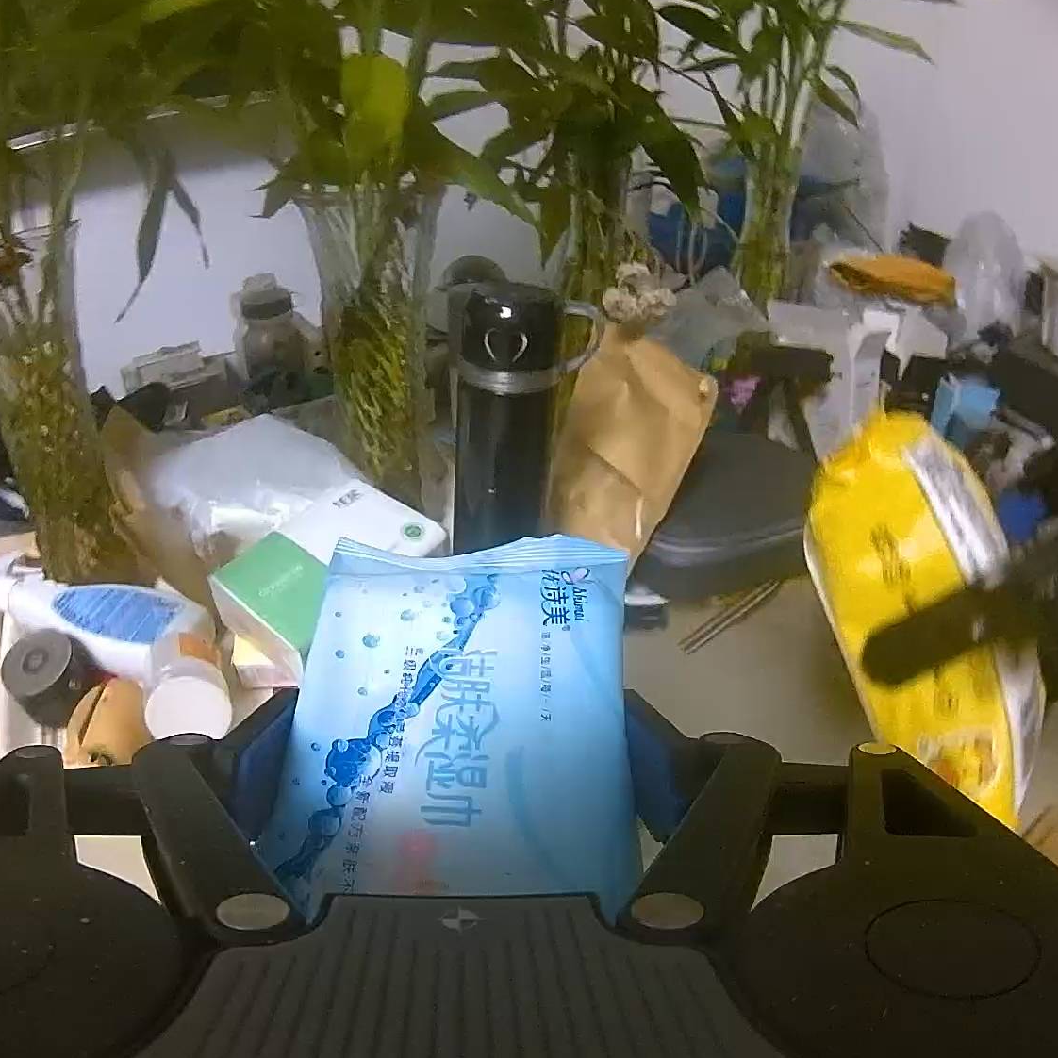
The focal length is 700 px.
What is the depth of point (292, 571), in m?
0.421
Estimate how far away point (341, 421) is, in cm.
54.0
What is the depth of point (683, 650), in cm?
49.3
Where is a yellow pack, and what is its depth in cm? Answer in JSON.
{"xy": [906, 529], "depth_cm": 15.9}
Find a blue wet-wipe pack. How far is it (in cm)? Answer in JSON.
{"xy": [455, 754], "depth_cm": 12.6}
